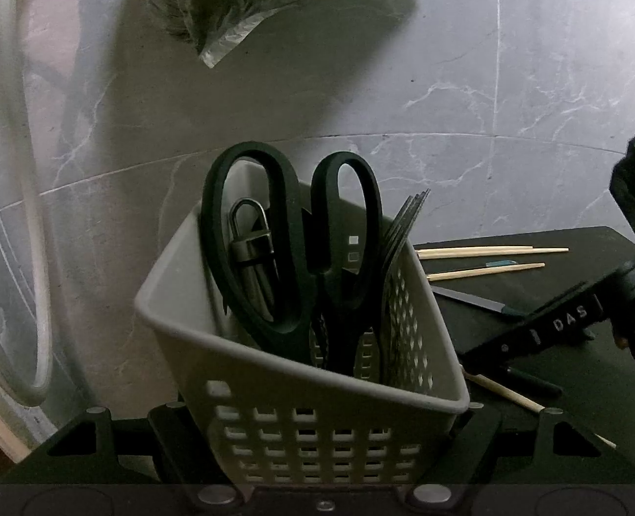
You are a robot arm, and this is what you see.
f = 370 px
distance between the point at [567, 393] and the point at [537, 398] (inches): 1.3
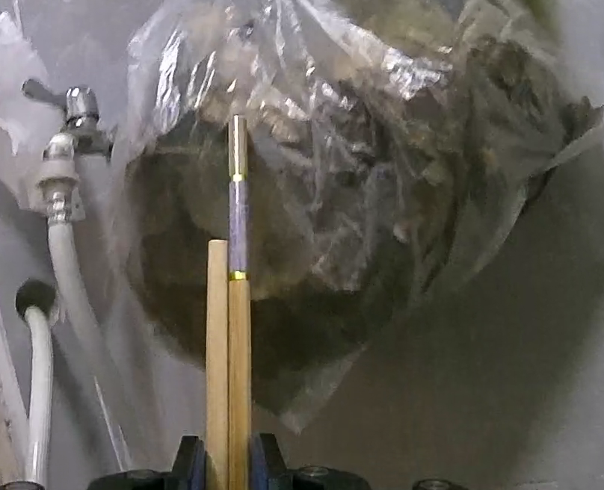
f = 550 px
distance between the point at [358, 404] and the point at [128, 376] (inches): 9.6
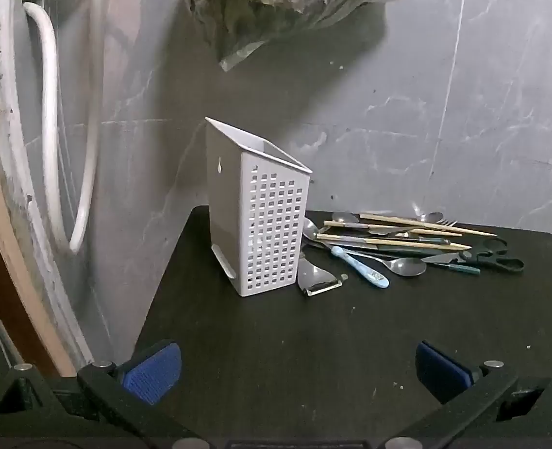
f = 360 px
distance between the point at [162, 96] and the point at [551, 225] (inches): 29.6
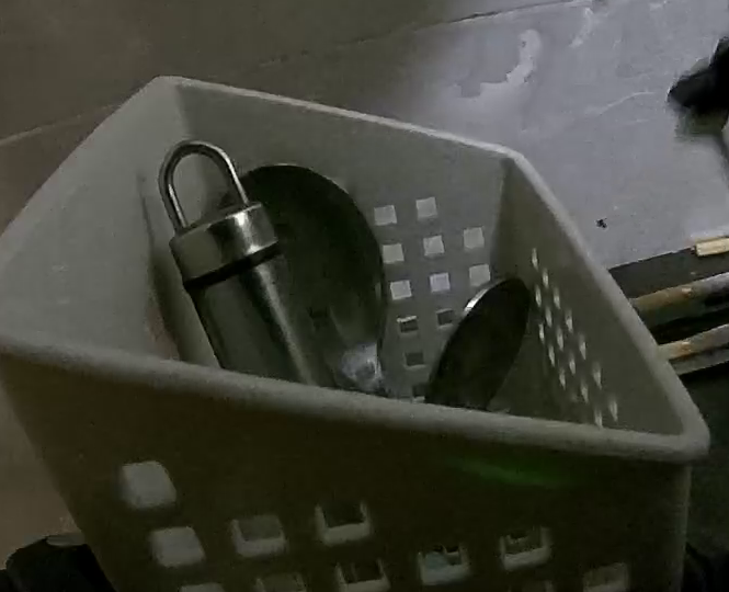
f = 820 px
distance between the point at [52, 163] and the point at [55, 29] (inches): 2.5
